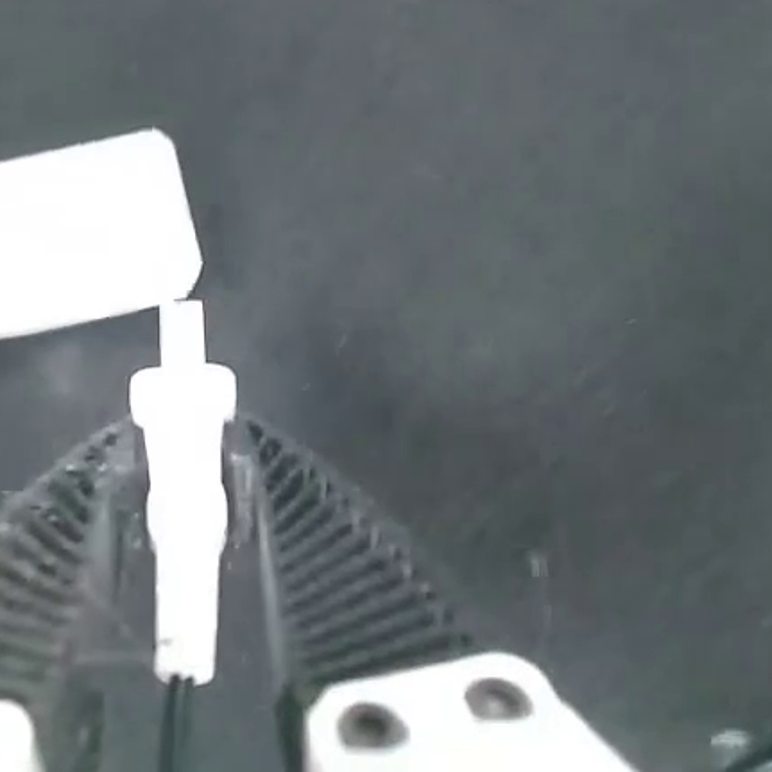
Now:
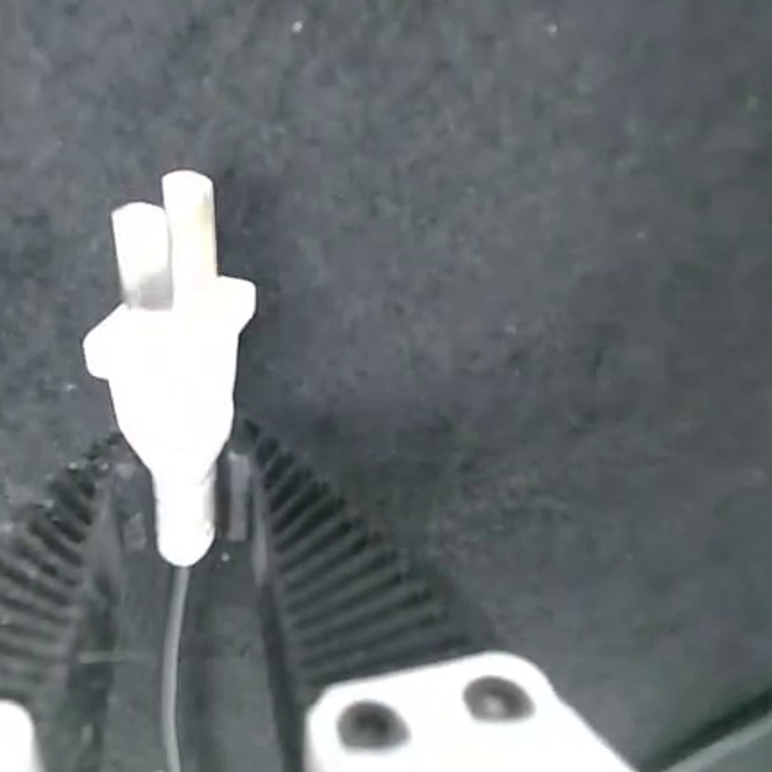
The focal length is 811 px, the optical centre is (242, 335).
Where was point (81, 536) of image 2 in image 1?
on the gripper
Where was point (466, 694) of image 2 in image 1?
on the gripper
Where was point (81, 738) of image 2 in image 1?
on the gripper
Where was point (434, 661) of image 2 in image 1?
on the gripper
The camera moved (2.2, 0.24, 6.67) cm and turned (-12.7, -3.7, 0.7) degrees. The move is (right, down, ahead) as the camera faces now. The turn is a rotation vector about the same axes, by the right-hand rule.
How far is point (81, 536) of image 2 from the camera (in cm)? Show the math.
Match in image 1: it moves with the camera, so can't triangulate
Depth ≈ 9.8 cm
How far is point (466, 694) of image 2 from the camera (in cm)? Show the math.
Match in image 1: it moves with the camera, so can't triangulate
Depth ≈ 7.7 cm
